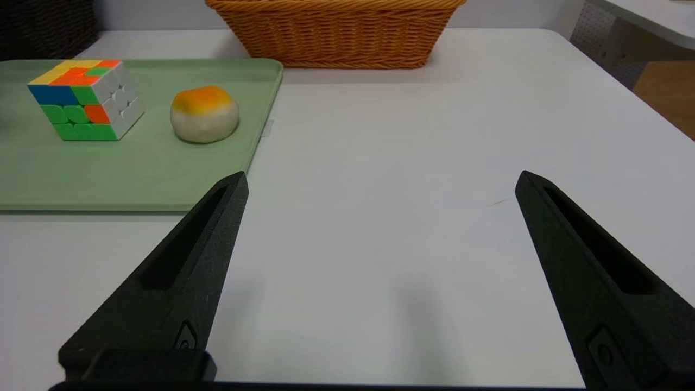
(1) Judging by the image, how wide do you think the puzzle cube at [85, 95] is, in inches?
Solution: about 3.1 inches
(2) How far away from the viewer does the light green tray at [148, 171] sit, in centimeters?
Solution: about 29.8 centimeters
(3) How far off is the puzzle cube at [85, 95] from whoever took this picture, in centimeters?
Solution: about 29.9 centimeters
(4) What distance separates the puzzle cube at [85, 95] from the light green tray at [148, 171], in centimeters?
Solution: about 8.6 centimeters
